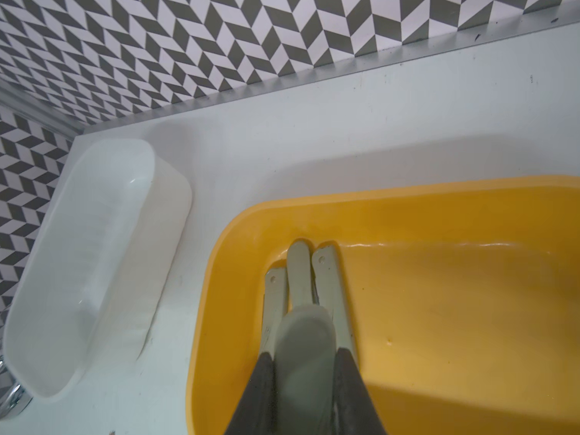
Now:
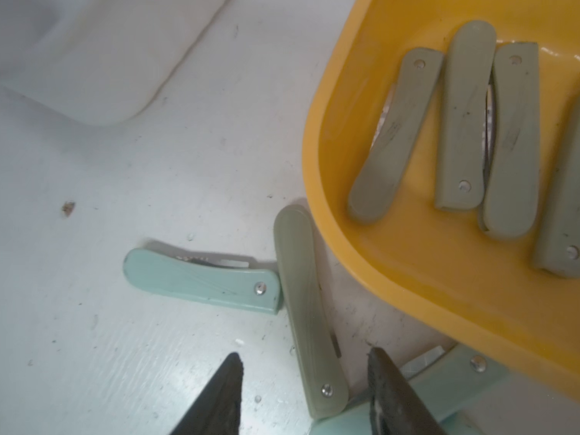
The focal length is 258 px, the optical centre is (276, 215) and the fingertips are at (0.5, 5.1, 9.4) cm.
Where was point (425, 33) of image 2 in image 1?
[274, 254]
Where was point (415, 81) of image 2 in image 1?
[273, 292]
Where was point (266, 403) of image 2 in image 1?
out of view
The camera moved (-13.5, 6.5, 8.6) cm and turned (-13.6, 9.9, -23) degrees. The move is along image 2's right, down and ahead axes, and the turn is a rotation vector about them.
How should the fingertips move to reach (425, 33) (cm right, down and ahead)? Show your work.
In image 1: (274, 254)
Lens distortion: small
Without the rotation = (274, 254) rotated by (13.6, -9.9, 23) degrees = (227, 181)
Disparity in x = 227 - 425 = -198 px
Pixels from centre = 227 - 276 = -49 px
Depth = (focal length * move right - pixels from centre * move ahead) / disparity = (258 * (-13.5) - (-49) * 8.6) / (-198) = (-3483 - (-421.4)) / (-198) = -3061.6 / (-198) = 15.5 cm
Right of the camera ≈ 8.9 cm
Down from the camera ≈ -10.2 cm
From the fingertips = (right, down, depth) - fingertips = (8.9, -10.2, 15.5) - (0.5, 5.1, 9.4) = (8.4, -15.3, 6.1) cm
Between the fingers? no
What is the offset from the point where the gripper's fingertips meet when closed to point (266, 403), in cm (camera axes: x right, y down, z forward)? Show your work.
In image 1: out of view, so can't triangulate
Depth by eye ≈ 13.6 cm
Right of the camera ≈ -0.6 cm
Down from the camera ≈ 9.3 cm
From the fingertips = (right, down, depth) - fingertips = (-0.6, 9.3, 13.6) - (0.5, 5.1, 9.4) = (-1.1, 4.2, 4.2) cm
Between the fingers? no
